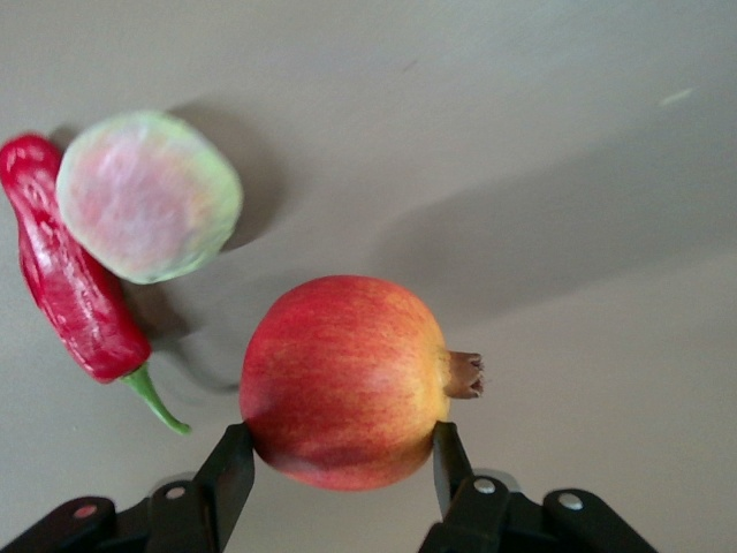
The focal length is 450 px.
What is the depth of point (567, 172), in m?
0.227
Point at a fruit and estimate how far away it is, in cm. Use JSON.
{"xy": [351, 375], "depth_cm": 13.5}
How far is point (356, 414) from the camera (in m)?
0.133
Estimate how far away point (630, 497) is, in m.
0.303
